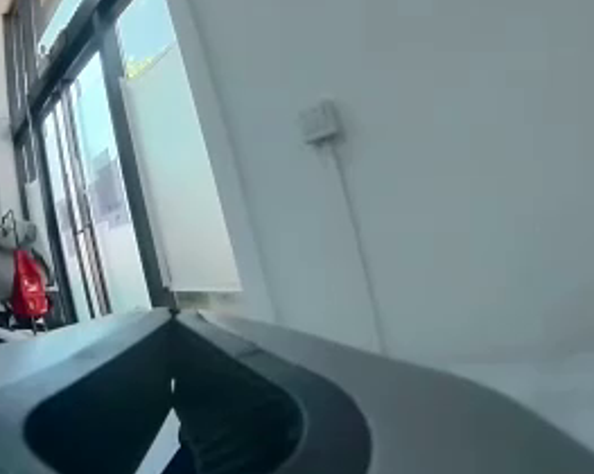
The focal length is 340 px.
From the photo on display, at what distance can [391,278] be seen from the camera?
2.632 feet

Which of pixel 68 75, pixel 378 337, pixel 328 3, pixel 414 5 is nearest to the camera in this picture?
pixel 414 5

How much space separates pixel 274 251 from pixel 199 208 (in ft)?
2.342

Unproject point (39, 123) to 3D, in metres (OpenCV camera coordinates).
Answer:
(-2.405, -1.010, 2.479)

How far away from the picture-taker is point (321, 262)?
2.905 feet

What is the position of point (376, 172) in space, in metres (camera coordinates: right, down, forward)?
(0.175, -0.134, 0.763)

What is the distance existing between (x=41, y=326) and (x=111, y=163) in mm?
1787

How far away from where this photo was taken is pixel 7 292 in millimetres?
2237

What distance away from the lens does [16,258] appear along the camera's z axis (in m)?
2.289

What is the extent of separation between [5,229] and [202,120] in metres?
2.692

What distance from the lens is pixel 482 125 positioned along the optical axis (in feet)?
2.068

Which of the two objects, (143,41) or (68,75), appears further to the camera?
(68,75)

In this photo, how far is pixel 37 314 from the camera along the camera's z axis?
91.20 inches

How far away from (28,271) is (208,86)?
8.415ft

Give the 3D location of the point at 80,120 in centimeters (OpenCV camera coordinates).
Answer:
(-155.5, -81.3, 203.4)

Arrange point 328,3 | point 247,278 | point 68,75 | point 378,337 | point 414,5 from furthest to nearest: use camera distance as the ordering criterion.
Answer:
point 68,75 → point 247,278 → point 378,337 → point 328,3 → point 414,5

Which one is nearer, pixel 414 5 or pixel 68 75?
pixel 414 5

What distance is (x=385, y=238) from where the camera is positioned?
790 mm

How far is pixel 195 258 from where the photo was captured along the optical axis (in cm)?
162.9

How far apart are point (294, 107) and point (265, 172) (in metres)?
0.192

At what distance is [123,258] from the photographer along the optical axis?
1.987 m

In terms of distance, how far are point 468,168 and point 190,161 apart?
1.195 meters

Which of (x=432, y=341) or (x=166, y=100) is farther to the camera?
(x=166, y=100)
